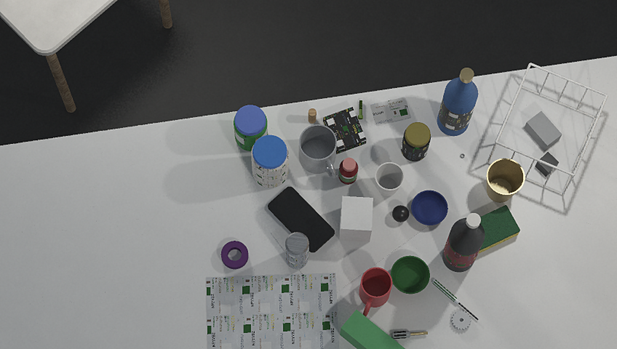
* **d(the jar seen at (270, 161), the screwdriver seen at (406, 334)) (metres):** 0.5
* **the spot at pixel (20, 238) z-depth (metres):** 3.5
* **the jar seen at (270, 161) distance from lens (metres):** 3.4
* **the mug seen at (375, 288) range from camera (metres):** 3.5
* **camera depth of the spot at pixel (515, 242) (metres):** 3.5
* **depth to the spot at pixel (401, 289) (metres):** 3.5
